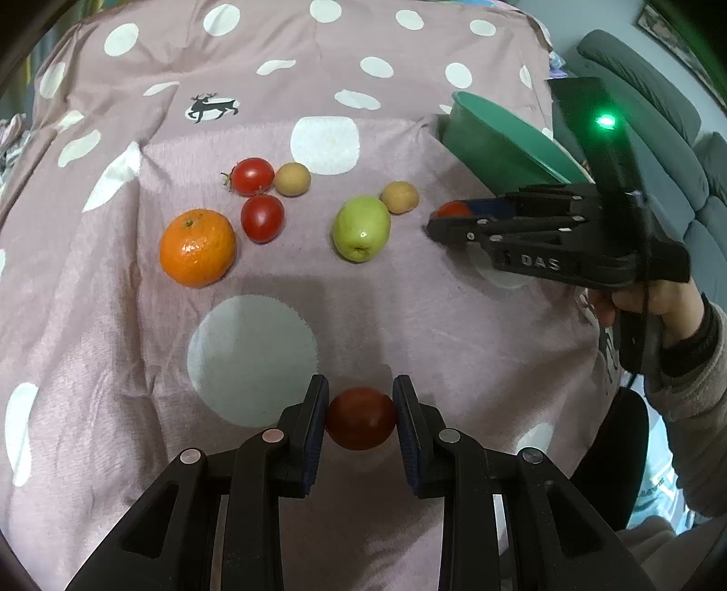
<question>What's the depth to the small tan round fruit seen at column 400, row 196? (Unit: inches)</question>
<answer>About 7.6 inches</answer>
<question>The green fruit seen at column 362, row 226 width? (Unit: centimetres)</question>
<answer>About 3.3 centimetres</answer>
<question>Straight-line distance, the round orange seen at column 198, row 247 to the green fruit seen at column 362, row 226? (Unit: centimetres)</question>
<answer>About 9.0 centimetres</answer>
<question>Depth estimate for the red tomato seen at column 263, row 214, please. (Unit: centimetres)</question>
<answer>About 15.1 centimetres</answer>
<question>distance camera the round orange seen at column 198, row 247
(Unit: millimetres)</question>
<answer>About 118 millimetres</answer>
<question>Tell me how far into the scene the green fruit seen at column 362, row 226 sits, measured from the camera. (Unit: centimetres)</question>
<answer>About 15.5 centimetres</answer>
